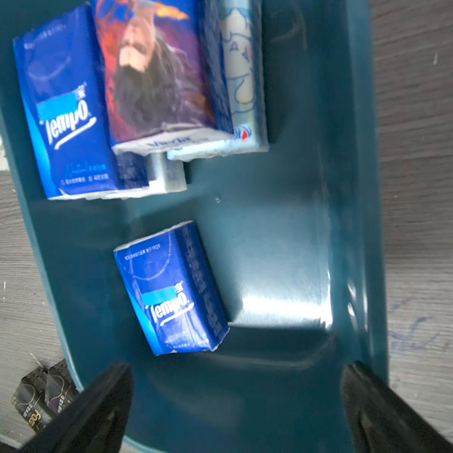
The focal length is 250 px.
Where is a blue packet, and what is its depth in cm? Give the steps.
Location: (171, 290)
Endpoints: (153, 234), (194, 352)
Size in pixels = sqrt((194 - 153)**2 + (352 - 234)**2) = 125 px
Physical size ~ 7.2 cm
Depth = focal length * physical size / size in pixels = 250 * 7.2 / 125 = 14.4 cm
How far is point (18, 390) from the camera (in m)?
0.269
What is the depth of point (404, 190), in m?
0.130
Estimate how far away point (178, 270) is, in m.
0.149
